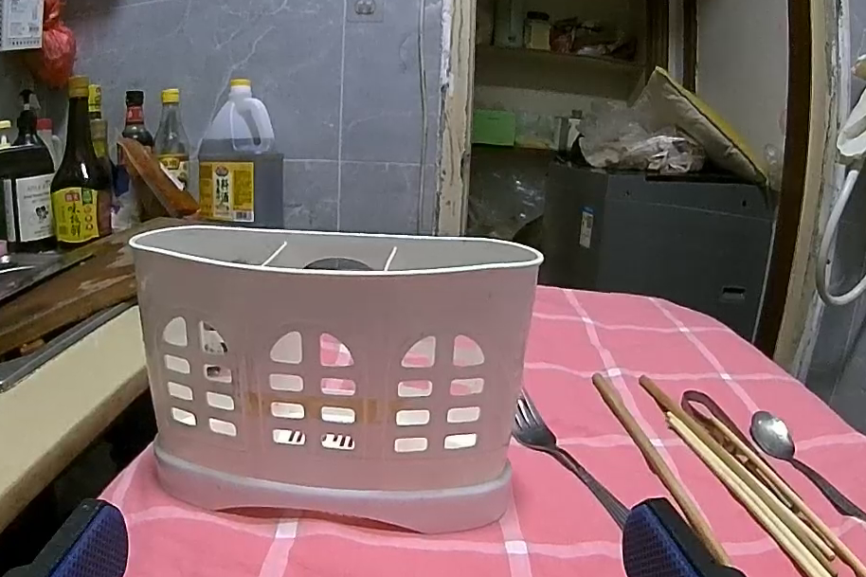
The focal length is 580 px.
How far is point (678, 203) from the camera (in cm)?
120.9
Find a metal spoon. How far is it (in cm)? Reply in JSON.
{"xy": [770, 432], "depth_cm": 33.1}
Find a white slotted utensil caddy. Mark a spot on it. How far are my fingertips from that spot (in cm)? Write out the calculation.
Where the fingertips would meet: at (369, 489), depth ≈ 13.1 cm
White slotted utensil caddy: at (322, 371), depth ≈ 23.9 cm
Forward = object depth - fingertip depth = 23.9 - 13.1 = 10.8 cm
Right of the fingertips ≈ -2.0 cm
Down from the fingertips ≈ -2.1 cm
Distance = sqrt(forward^2 + right^2 + down^2) = sqrt(10.8^2 + (-2.0)^2 + (-2.1)^2) = 11.2 cm
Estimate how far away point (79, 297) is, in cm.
51.6
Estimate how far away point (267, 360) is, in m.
0.241
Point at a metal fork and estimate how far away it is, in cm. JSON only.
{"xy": [533, 432], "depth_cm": 34.9}
